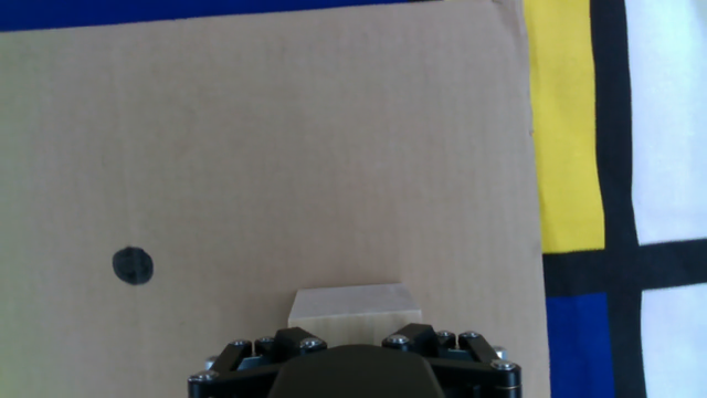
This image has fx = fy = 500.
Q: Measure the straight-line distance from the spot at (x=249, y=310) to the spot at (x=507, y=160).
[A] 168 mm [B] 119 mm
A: [A] 168 mm
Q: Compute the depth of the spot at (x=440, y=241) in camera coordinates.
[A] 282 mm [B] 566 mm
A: [A] 282 mm
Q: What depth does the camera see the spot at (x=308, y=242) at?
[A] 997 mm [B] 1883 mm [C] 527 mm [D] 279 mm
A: [D] 279 mm
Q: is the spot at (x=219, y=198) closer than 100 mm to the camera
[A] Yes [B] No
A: [B] No
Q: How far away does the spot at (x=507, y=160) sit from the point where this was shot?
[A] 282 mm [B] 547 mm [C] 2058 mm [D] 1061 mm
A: [A] 282 mm
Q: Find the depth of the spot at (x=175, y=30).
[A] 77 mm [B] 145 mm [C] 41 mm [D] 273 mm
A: [D] 273 mm
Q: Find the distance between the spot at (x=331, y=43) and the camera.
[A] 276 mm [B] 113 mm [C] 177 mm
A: [A] 276 mm
